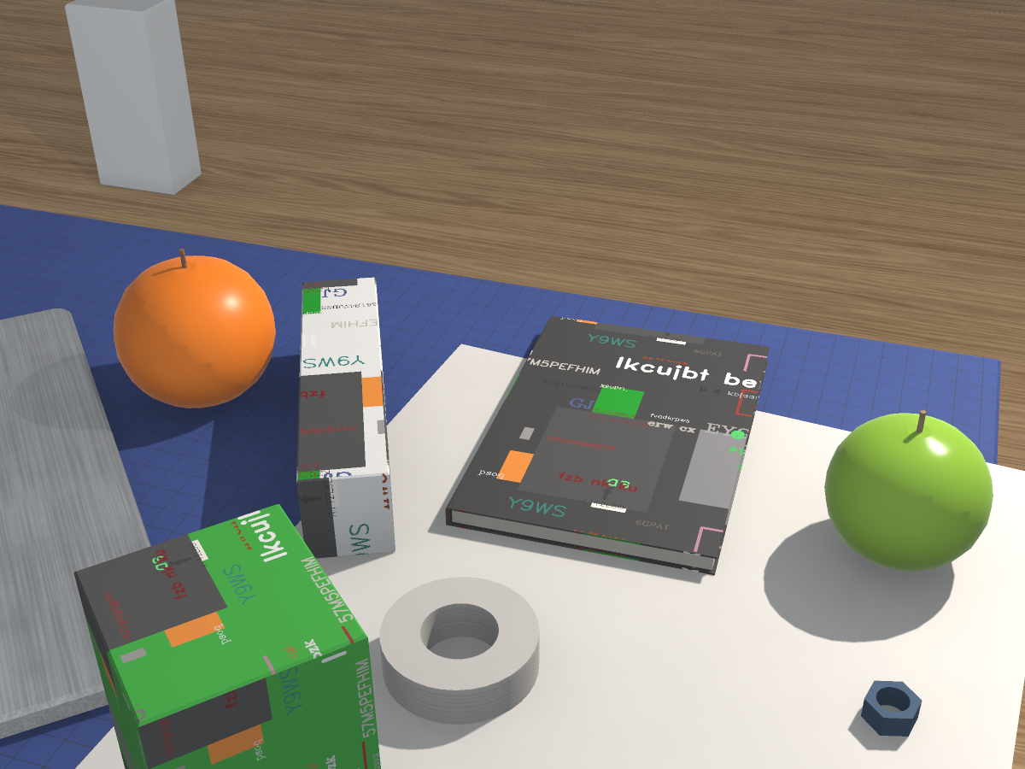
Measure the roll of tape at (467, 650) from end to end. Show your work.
True size ≈ 6.3 cm
Endpoints: (381, 650), (538, 650)
Size in the image = 538 - 381 = 157 px
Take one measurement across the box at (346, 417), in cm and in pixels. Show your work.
True size ≈ 4.1 cm
Endpoints: (298, 421), (385, 414)
Size in the image = sqrt((385 - 298)^2 + (421 - 414)^2) = 87 px
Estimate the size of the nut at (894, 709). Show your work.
True size ≈ 2.0 cm
Endpoints: (864, 703), (918, 714)
Size in the image = sqrt((918 - 864)^2 + (714 - 703)^2) = 55 px
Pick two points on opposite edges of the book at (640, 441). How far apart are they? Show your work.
True size ≈ 12.7 cm
Endpoints: (497, 415), (743, 461)
Size in the image = sqrt((743 - 497)^2 + (461 - 415)^2) = 250 px
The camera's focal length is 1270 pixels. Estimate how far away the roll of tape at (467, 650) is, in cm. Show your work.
Depth = focal length * true size / size in the image = 1270 * 6.3 / 157 = 51.0 cm
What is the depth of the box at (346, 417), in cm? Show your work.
Depth = focal length * true size / size in the image = 1270 * 4.1 / 87 = 59.9 cm
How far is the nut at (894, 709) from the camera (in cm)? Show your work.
Depth = focal length * true size / size in the image = 1270 * 2.0 / 55 = 46.2 cm
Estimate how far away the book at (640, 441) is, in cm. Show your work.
Depth = focal length * true size / size in the image = 1270 * 12.7 / 250 = 64.5 cm
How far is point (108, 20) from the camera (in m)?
2.644
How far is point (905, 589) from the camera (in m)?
0.563
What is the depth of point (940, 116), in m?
3.183
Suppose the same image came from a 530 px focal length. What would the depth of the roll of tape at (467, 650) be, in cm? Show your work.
Depth = focal length * true size / size in the image = 530 * 6.3 / 157 = 21.3 cm
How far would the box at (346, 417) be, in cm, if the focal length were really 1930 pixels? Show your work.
Depth = focal length * true size / size in the image = 1930 * 4.1 / 87 = 91.0 cm
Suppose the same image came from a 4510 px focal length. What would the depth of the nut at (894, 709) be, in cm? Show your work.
Depth = focal length * true size / size in the image = 4510 * 2.0 / 55 = 164.0 cm
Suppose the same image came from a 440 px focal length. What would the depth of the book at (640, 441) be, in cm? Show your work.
Depth = focal length * true size / size in the image = 440 * 12.7 / 250 = 22.4 cm
